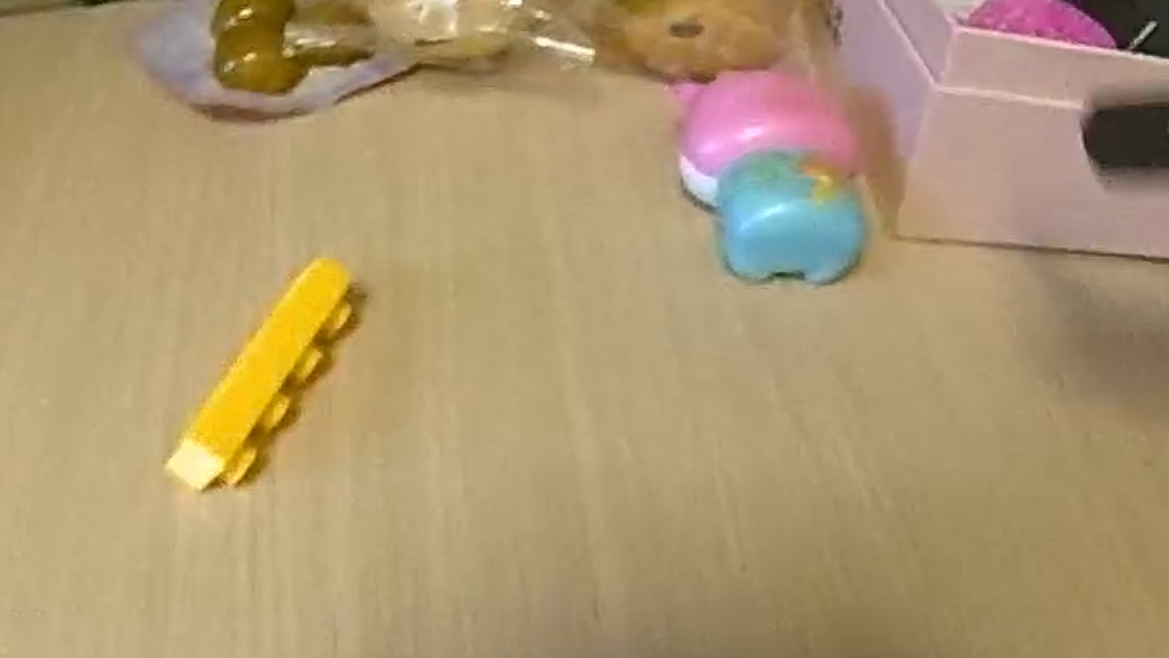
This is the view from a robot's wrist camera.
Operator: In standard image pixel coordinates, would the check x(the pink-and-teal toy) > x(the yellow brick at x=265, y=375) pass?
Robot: yes
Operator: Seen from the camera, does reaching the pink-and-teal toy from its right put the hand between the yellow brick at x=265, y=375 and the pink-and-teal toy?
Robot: no
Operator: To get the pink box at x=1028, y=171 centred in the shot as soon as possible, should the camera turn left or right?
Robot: right
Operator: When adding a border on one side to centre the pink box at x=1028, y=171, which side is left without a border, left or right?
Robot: left
